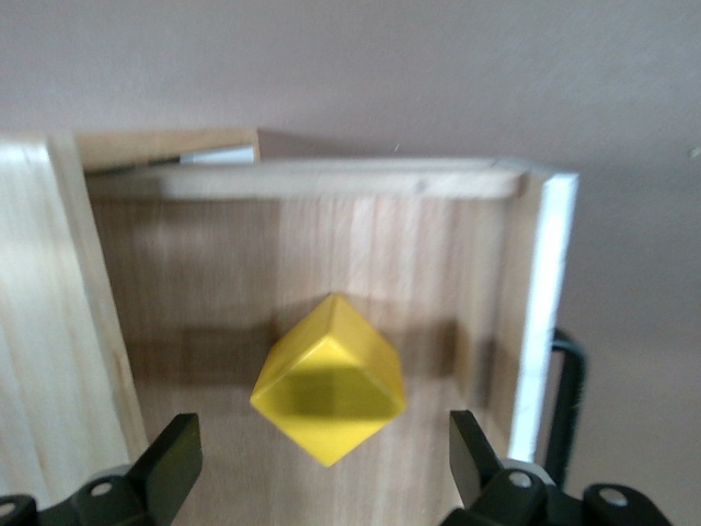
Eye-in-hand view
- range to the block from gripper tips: 0.016 meters
